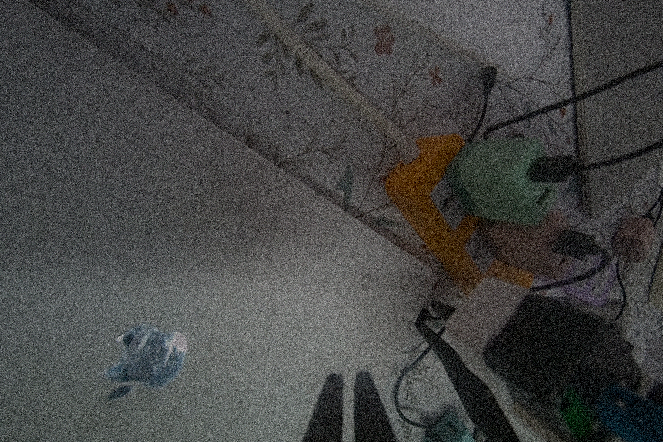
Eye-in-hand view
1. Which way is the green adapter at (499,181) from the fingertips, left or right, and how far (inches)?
2.9 inches to the right
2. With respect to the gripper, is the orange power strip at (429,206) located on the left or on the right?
right
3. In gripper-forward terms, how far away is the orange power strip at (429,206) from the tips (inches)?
3.7 inches
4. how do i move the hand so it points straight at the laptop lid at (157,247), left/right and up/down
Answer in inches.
3.4 inches to the left and 1.2 inches up
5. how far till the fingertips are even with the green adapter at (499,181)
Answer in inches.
2.8 inches
